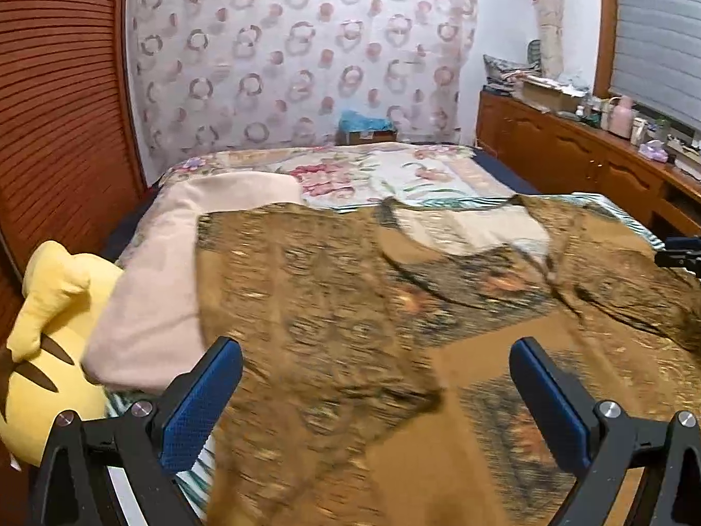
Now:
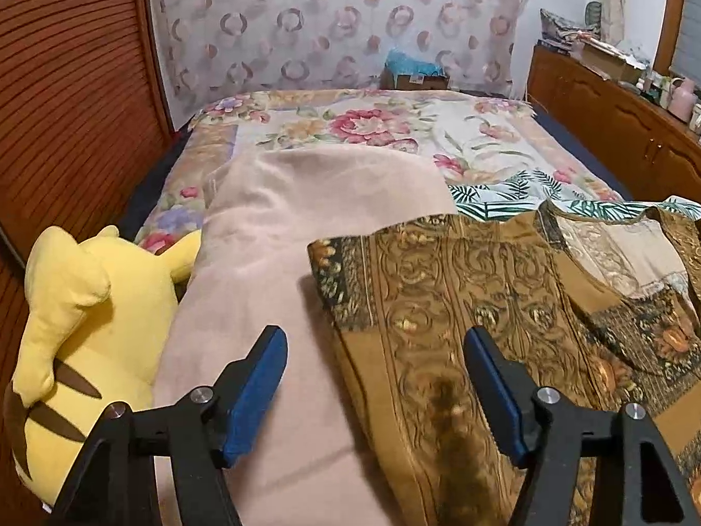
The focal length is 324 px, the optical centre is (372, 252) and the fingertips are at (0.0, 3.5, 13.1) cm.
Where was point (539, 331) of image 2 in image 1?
[340, 267]
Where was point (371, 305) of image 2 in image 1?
[219, 241]
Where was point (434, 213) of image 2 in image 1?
[277, 202]
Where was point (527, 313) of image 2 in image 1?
[334, 257]
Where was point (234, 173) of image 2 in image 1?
[172, 192]
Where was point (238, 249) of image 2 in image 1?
[165, 230]
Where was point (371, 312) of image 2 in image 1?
[218, 244]
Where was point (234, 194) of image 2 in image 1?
[170, 203]
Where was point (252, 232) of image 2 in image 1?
[175, 221]
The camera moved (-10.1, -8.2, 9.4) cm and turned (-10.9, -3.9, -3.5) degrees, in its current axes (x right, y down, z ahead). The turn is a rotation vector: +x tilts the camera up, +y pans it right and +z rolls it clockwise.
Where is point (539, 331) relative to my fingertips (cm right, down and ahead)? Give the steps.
Match in image 1: (340, 267)
Lens distortion: too large to triangulate
Depth ≈ 16.1 cm
Right of the camera ≈ 9.4 cm
Down from the camera ≈ 4.5 cm
Offset = (right, down, depth) − fingertips = (9.4, 4.5, 16.1) − (0.0, 3.5, 13.1) = (9.4, 1.0, 3.0) cm
Between the fingers? no
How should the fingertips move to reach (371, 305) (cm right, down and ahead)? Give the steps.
Match in image 1: (219, 241)
Lens distortion: small
With the camera's turn undone = (219, 241) rotated by (10.9, 3.9, 3.5) degrees = (244, 171)
Disparity in y = 171 − 305 = -134 px
Pixels from centre = 171 − 252 = -81 px
Depth = (focal length × move down − pixels from centre × move ahead) ÷ disparity = (324 × (-8.2) − (-81) × 9.4) ÷ (-134) = (-2656.8 − (-761.4)) ÷ (-134) = -1895.4 ÷ (-134) = 14.1 cm
Right of the camera = (x − centre x) × depth ÷ focal length = (371 − 372) × 14.1 ÷ 324 = 0.0 cm
Down from the camera = (y − centre y) × depth ÷ focal length = (305 − 252) × 14.1 ÷ 324 = 2.3 cm
Offset = (right, down, depth) − fingertips = (0.0, 2.3, 14.1) − (0.0, 3.5, 13.1) = (0.0, -1.2, 1.0) cm
Between the fingers? maybe
